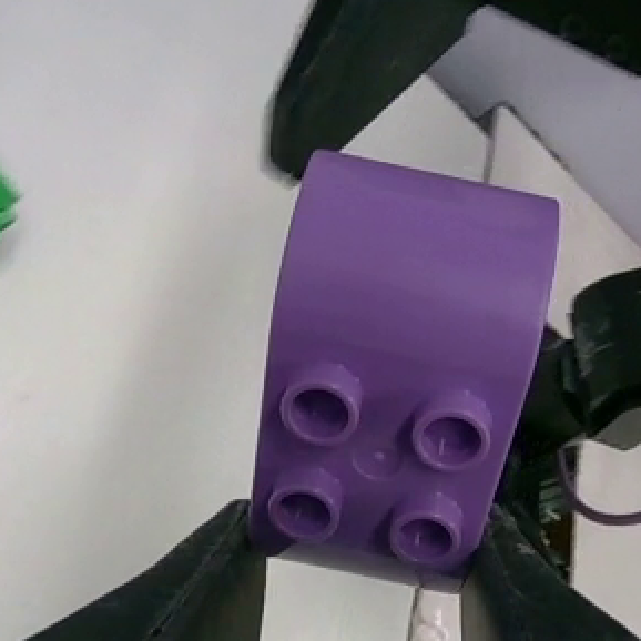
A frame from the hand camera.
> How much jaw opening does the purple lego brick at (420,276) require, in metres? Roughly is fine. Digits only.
0.03
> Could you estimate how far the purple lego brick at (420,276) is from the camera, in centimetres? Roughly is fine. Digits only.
10
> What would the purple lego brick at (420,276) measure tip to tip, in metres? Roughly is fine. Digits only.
0.05
